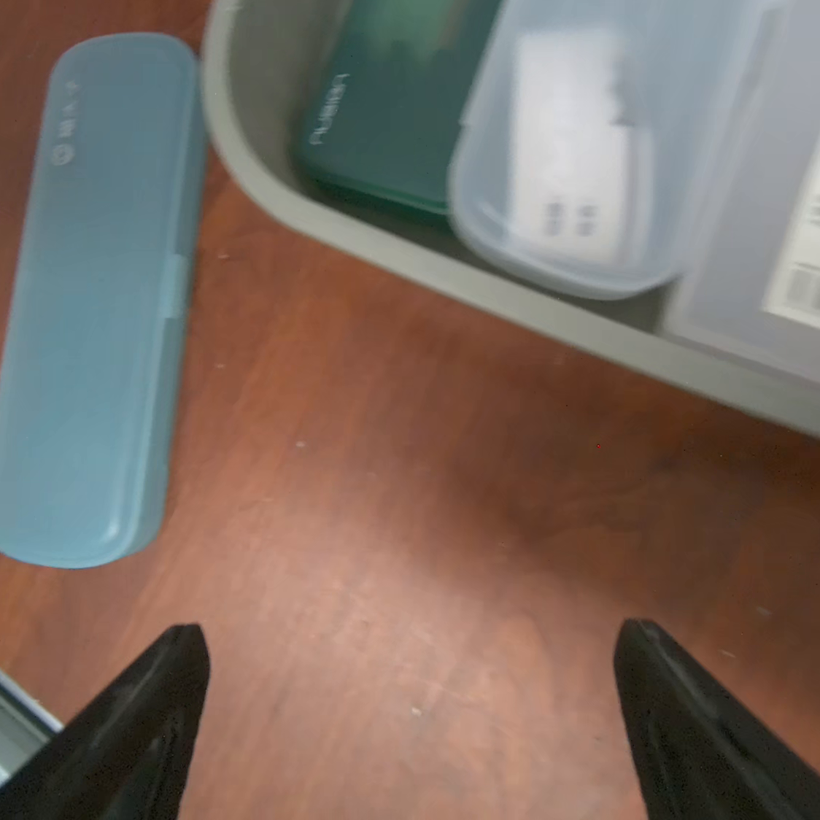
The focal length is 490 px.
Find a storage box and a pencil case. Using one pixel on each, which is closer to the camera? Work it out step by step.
Storage box: at (251, 134), depth ≈ 16.3 cm
Pencil case: at (92, 300), depth ≈ 20.9 cm
Comparison: 16.3 < 20.9
Closer: storage box
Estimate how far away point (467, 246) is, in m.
0.17
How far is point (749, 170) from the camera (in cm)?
14.3
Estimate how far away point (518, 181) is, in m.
0.15
